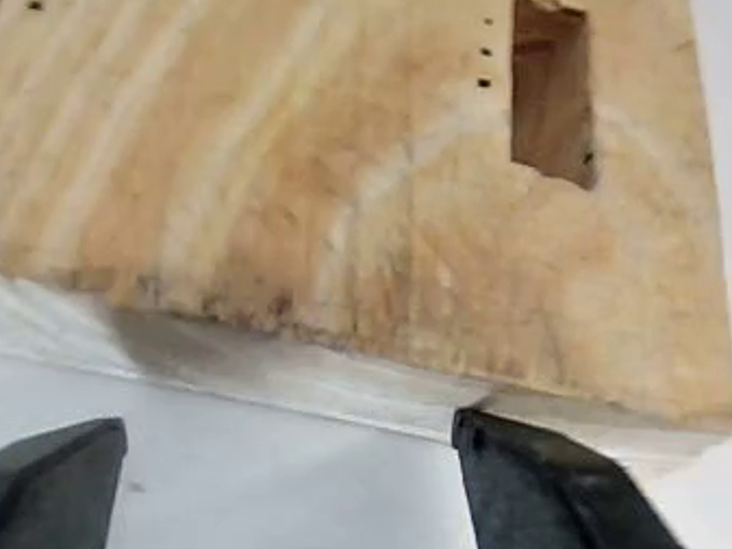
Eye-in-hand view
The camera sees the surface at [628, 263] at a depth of 9.8 cm.
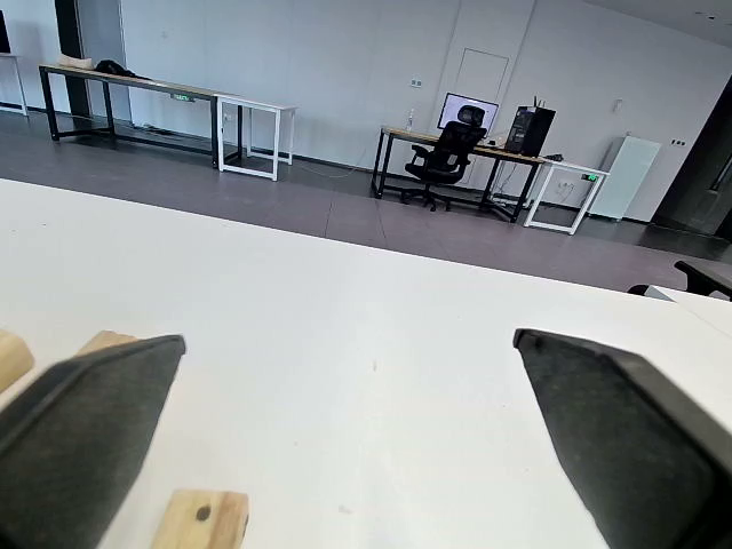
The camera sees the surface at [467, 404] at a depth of 19.5 cm.
